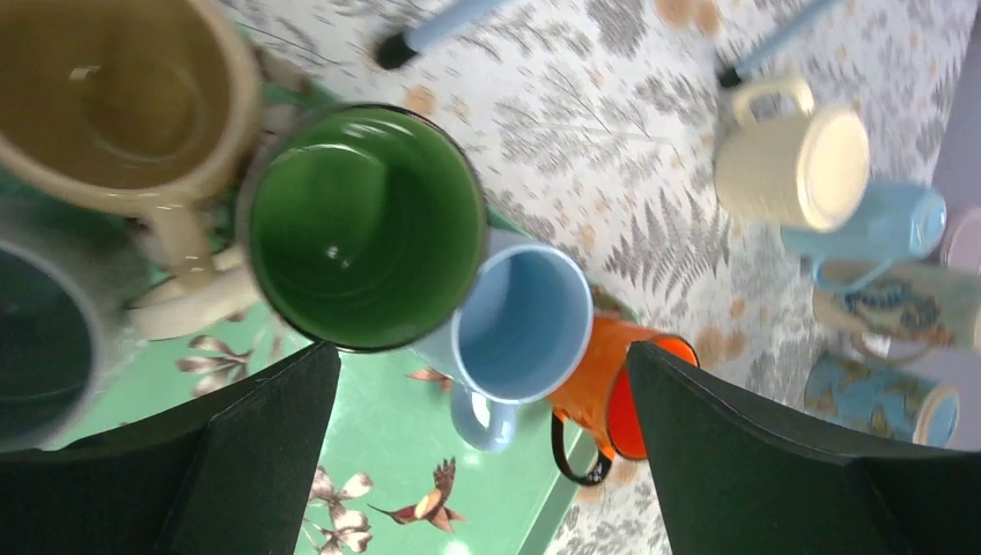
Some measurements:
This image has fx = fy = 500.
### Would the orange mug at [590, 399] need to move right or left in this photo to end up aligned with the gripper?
left

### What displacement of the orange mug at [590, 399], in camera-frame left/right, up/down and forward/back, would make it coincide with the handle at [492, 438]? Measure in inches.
left 2.5, then down 0.6, then back 1.5

